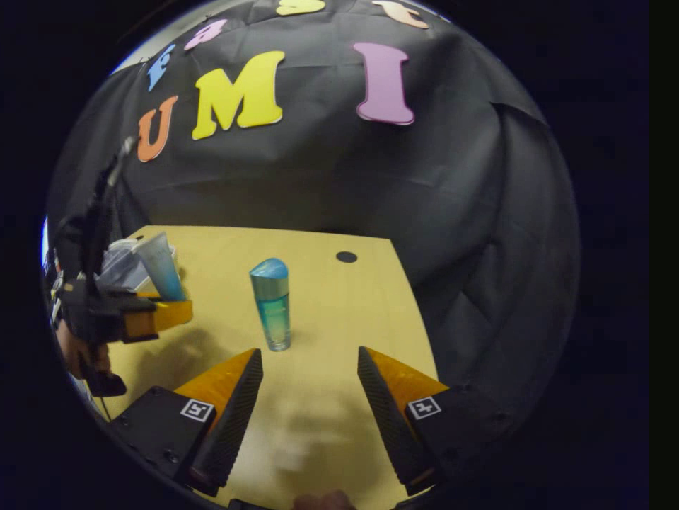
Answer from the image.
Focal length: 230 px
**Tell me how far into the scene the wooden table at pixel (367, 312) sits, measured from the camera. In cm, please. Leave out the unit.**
42.6

